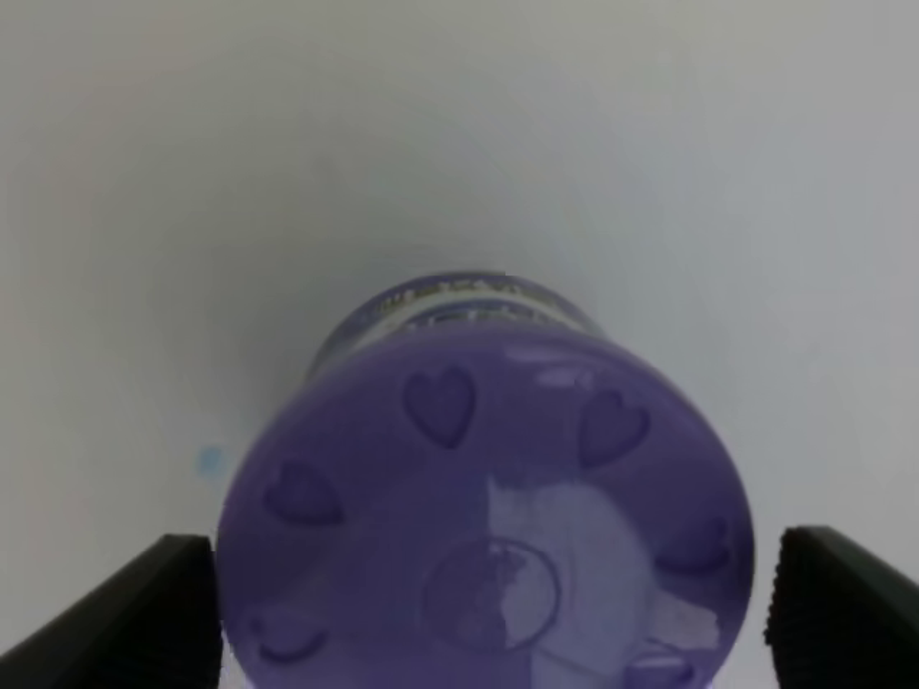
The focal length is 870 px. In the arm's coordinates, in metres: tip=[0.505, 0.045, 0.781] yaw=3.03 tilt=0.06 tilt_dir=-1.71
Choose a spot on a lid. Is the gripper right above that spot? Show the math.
Lid: pixel (487, 619)
Spot straight below the gripper: (490, 562)
Error right in the image ~ -0.001 m
Error up in the image ~ -0.001 m
Image right, in the arm's axes = (cos(yaw), sin(yaw)) = (cos(3.03), sin(3.03)) = (-0.994, 0.111)
Image up, in the arm's axes = (-sin(yaw), cos(yaw)) = (-0.111, -0.994)
Move = error right * image right + error up * image up = -0.001 * (-0.994, 0.111) + (-0.001) * (-0.111, -0.994) = (0.001, 0.001) m
Goal = tip + move = (0.505, 0.045) + (0.001, 0.001) = (0.506, 0.046) m
Length of the move = sqrt(0.001**2 + 0.001**2) = 0.001 m
Lined up (within 0.02 m)? 0.001 < 0.02, so yes
